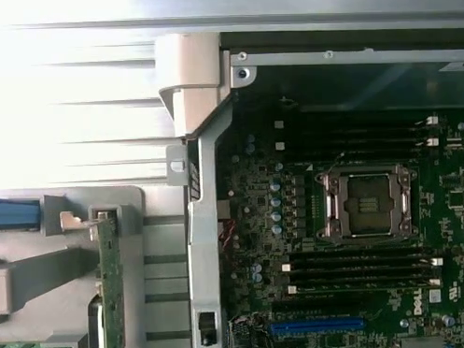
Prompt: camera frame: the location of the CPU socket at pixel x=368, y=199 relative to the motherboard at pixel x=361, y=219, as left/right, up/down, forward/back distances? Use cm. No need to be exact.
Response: right: 1 centimetre, up: 2 centimetres and back: 0 centimetres

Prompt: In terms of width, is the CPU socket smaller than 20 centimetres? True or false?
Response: true

